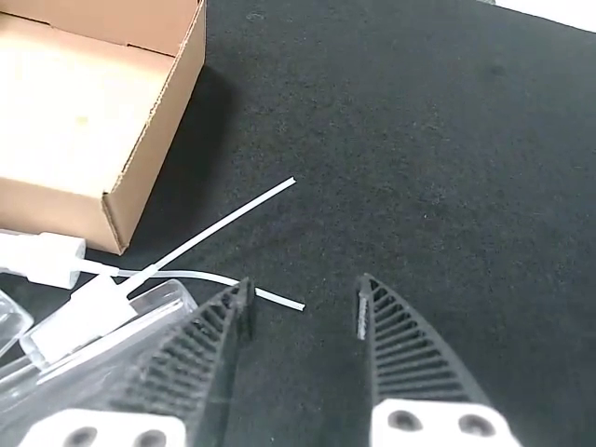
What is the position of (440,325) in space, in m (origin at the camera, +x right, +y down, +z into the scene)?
(0.074, 0.053, 0.212)

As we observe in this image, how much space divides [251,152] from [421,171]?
0.103m

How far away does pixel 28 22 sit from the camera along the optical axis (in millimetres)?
263

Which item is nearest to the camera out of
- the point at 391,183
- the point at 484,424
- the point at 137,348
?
the point at 484,424

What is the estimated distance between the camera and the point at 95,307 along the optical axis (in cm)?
18.1

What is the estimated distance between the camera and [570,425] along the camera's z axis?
0.200 meters

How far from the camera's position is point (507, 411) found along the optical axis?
198 mm

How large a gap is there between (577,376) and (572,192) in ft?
0.385

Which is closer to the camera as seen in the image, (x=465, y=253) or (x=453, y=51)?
(x=465, y=253)

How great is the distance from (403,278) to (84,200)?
0.504 feet

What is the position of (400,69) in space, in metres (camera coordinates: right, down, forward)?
(0.076, -0.105, 0.296)

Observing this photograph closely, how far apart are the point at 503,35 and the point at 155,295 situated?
1.061ft

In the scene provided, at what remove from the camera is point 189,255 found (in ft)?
0.685

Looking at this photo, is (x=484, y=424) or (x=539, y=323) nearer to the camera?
(x=484, y=424)

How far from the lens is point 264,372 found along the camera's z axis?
188mm

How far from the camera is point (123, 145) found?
0.229m

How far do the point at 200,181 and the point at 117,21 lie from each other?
0.378ft

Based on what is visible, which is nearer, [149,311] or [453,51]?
[149,311]

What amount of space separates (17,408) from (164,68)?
195 mm

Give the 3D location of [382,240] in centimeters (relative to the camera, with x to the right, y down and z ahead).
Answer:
(4.9, 1.2, 22.9)

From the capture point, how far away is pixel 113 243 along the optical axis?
7.51 inches

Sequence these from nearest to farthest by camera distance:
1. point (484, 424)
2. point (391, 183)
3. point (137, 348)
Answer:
point (484, 424) < point (137, 348) < point (391, 183)

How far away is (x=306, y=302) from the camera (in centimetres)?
20.7
